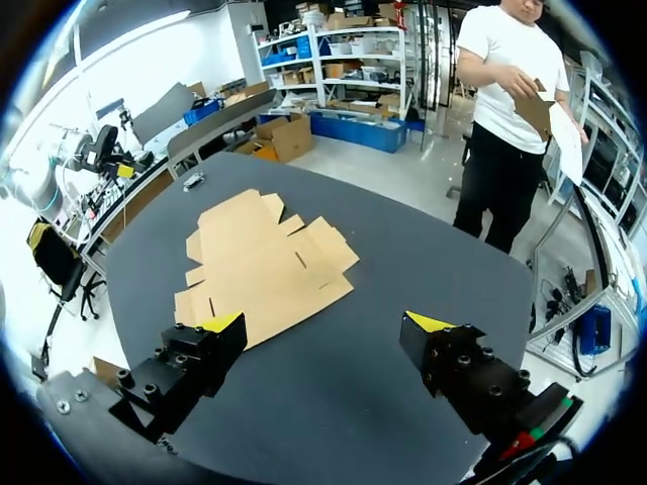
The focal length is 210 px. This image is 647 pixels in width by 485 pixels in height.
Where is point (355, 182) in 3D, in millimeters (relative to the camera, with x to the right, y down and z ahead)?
(249, -513, 1745)

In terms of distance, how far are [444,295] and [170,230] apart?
695 millimetres

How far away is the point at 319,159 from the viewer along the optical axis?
206.2cm

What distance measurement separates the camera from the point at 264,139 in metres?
1.949

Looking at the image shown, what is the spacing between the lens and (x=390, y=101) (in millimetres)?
1970

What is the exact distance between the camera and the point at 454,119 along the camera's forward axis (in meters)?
2.792

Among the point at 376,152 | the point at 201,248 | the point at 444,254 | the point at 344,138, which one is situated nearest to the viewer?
the point at 444,254

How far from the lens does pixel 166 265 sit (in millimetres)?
424

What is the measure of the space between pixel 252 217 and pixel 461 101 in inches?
242.00

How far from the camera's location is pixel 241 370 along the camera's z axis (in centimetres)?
26.9

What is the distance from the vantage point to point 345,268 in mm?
365

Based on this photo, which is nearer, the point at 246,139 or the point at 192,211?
the point at 192,211

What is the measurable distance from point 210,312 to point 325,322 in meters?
0.212

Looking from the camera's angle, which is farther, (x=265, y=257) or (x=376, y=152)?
(x=376, y=152)

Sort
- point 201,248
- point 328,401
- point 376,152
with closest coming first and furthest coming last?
point 328,401
point 201,248
point 376,152

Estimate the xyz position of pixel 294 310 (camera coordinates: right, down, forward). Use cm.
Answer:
(-5.0, 10.9, 32.8)

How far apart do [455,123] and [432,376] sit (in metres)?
3.895

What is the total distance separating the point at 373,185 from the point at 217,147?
79.53 inches

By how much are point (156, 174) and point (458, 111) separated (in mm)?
4964

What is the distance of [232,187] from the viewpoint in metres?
0.590

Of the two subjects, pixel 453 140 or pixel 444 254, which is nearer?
pixel 444 254

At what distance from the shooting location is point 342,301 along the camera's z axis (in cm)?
33.0

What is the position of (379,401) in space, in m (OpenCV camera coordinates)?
(0.073, 0.216, 0.225)
